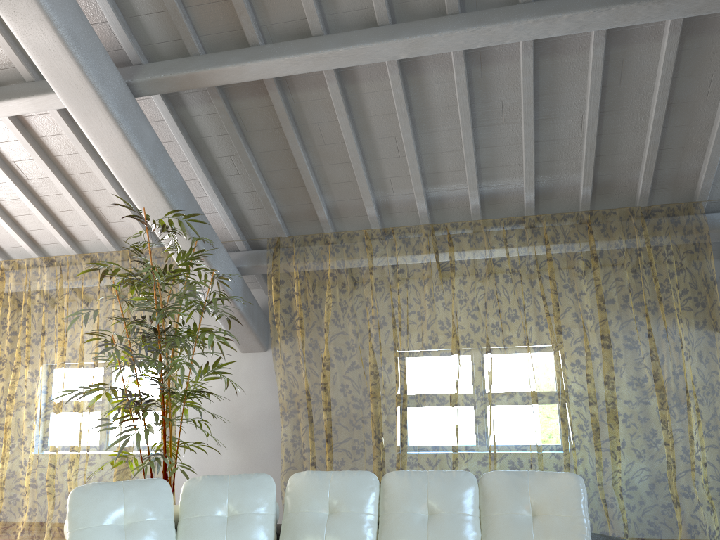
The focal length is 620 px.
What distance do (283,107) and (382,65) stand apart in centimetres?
77

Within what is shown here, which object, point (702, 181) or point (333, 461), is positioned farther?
point (333, 461)

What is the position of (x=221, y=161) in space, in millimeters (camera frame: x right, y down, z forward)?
(-1111, -869, 4988)

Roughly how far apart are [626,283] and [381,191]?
6637 mm

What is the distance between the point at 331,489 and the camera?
3062mm

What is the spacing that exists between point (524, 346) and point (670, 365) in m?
2.24

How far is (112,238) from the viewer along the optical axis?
5878 mm

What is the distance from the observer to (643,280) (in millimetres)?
10129

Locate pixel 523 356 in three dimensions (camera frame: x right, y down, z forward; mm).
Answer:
(2734, 1440, 10427)

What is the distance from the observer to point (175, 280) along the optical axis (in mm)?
4456

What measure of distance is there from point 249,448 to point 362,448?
5.15 meters

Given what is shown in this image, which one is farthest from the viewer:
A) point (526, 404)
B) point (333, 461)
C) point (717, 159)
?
point (333, 461)

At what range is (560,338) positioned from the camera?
14.4 metres

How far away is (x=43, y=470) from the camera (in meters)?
13.2

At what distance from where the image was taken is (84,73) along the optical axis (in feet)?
12.2

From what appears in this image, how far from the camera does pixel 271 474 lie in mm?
5944

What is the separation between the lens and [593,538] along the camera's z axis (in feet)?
9.24

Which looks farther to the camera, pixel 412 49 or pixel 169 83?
pixel 169 83

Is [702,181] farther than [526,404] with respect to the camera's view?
No

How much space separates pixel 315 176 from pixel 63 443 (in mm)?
11054

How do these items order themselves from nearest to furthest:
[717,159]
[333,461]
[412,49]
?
[412,49]
[717,159]
[333,461]

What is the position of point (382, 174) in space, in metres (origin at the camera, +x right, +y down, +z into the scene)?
(0.18, -0.76, 4.95)

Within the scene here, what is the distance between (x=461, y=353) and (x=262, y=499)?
8.07 meters
